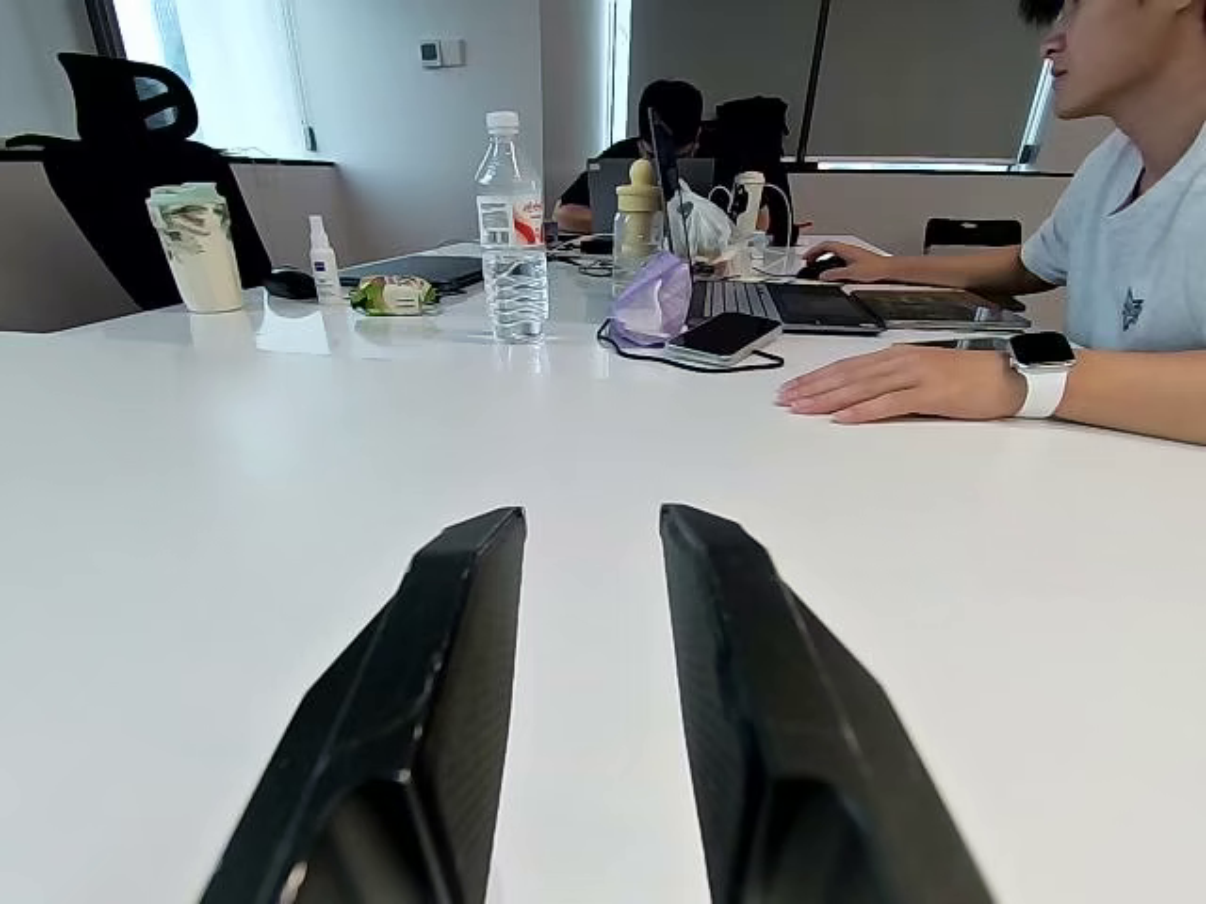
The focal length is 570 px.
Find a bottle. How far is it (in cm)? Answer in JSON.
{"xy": [509, 189], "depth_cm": 54.8}
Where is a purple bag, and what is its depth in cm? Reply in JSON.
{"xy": [651, 309], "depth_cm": 59.5}
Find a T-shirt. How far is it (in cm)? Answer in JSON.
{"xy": [1127, 262], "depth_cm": 57.6}
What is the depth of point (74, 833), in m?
0.158
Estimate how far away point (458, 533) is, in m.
0.084
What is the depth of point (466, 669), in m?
0.064
